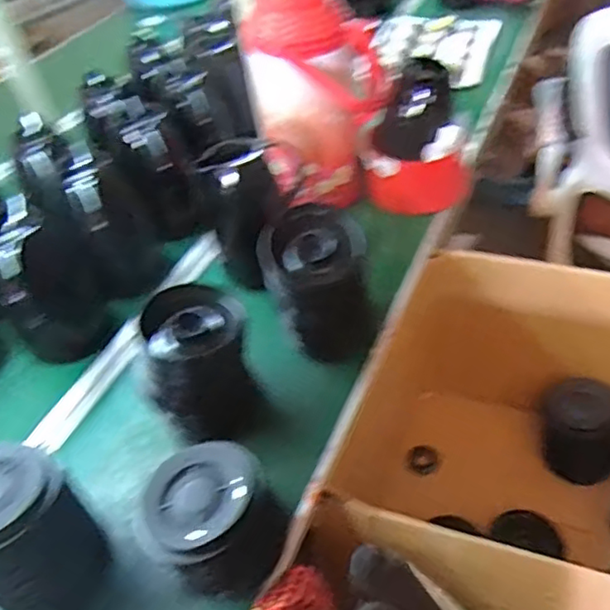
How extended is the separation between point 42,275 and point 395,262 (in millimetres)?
662

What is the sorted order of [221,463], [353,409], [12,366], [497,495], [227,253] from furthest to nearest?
1. [497,495]
2. [227,253]
3. [12,366]
4. [353,409]
5. [221,463]

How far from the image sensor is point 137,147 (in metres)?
0.982

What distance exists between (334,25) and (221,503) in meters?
0.692

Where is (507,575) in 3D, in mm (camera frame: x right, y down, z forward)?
(223, 297, 644)

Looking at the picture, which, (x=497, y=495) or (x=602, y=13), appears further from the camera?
(x=497, y=495)

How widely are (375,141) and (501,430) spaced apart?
1.897ft

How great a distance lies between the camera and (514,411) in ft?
3.654

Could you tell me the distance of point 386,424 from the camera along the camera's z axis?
1.151 m

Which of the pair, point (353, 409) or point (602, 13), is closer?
point (353, 409)

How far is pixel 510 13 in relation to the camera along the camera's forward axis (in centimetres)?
178.0

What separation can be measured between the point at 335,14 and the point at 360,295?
41.6 cm

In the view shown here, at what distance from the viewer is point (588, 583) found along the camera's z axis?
0.613m

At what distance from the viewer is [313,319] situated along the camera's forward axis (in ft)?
2.688

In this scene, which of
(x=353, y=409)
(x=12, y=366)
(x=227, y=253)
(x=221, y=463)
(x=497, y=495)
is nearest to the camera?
(x=221, y=463)

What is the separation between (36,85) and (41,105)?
1.61 inches

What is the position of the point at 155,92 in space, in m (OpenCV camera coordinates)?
(-0.278, -0.400, 1.187)

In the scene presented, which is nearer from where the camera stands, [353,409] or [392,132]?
[353,409]

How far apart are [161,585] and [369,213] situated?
767 millimetres

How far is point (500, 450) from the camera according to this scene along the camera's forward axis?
3.636 feet

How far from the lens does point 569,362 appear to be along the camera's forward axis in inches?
42.52

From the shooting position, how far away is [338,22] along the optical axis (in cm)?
90.6

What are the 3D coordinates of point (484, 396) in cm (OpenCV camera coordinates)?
(34.6, 17.7, 113.6)
